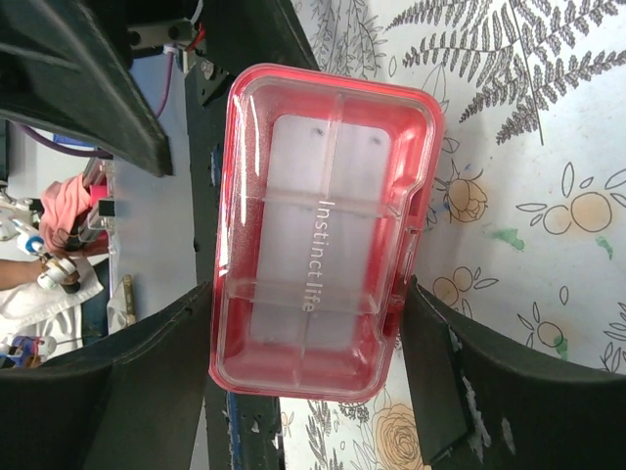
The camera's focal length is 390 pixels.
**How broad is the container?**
The container: about 66 mm.

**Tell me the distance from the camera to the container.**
Roughly 128 mm.

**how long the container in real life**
109 mm end to end.

